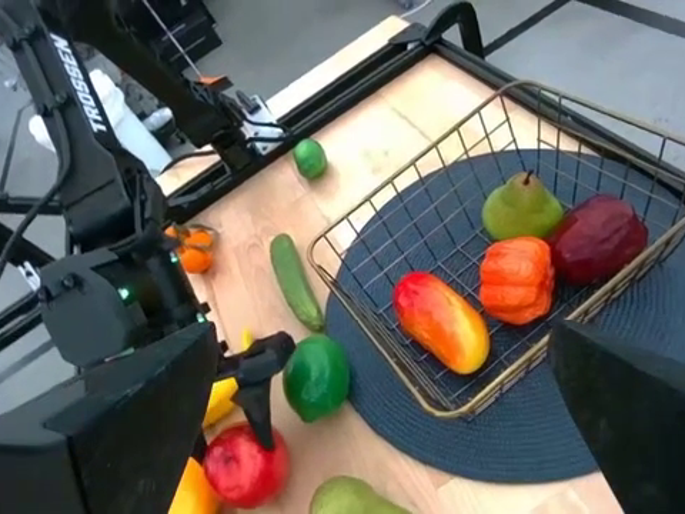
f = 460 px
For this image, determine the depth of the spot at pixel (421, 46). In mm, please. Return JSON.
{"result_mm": 748}
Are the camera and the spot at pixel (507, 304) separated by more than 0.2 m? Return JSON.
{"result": true}
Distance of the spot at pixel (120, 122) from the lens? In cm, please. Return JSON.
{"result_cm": 222.1}
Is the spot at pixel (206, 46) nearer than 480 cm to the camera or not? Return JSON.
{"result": true}
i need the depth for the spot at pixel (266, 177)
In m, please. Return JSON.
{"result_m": 0.755}
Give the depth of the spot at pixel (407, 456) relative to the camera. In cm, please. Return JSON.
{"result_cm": 42.2}
